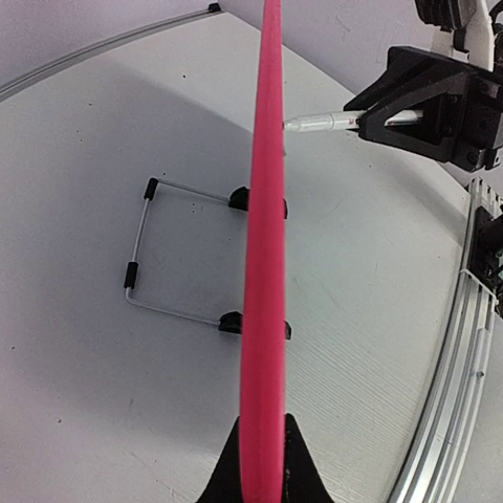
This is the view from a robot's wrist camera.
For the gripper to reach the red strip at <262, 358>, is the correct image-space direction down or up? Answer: up
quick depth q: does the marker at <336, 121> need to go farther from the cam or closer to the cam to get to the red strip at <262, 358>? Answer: closer
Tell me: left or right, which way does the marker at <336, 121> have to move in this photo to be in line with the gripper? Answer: left
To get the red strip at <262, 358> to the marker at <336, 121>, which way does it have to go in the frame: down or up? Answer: up
